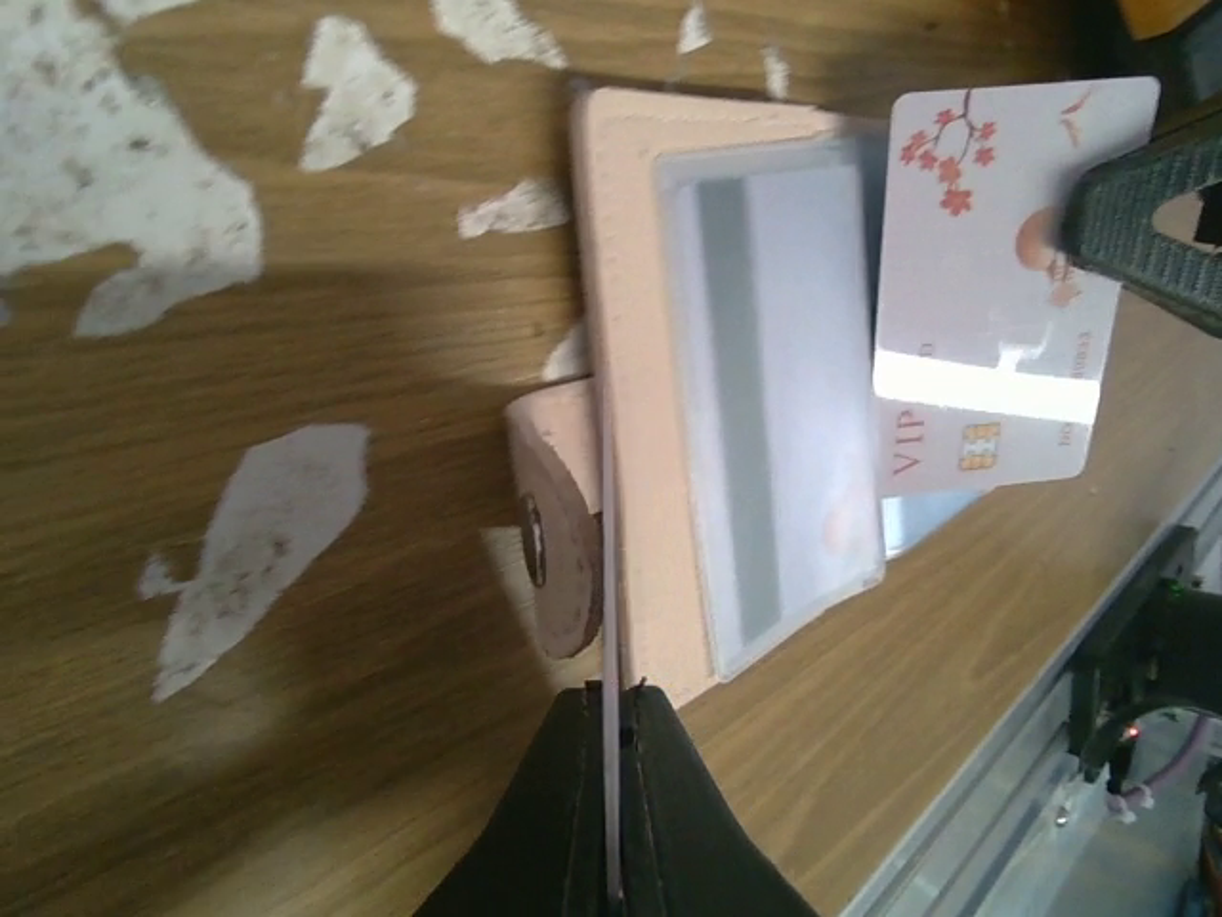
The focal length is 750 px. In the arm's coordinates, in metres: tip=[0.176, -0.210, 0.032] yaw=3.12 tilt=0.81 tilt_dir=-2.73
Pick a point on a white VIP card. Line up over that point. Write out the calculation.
White VIP card: at (995, 333)
Going straight down, the gripper lands at: (493, 674)
Gap right in the image ~ 0.109 m
Gap up in the image ~ 0.051 m
Image right, in the arm's axes = (cos(yaw), sin(yaw)) = (cos(3.12), sin(3.12)) = (-1.000, 0.022)
Image up, in the arm's axes = (-sin(yaw), cos(yaw)) = (-0.022, -1.000)
Move = gap right * image right + gap up * image up = 0.109 * (-1.000, 0.022) + 0.051 * (-0.022, -1.000) = (-0.110, -0.049) m
New position = tip + move = (0.176, -0.210) + (-0.110, -0.049) = (0.066, -0.259) m
Distance to move = sqrt((-0.110)**2 + (-0.049)**2) = 0.120 m
Lined up before moving (within 0.02 m)? 0.120 >= 0.02, so no
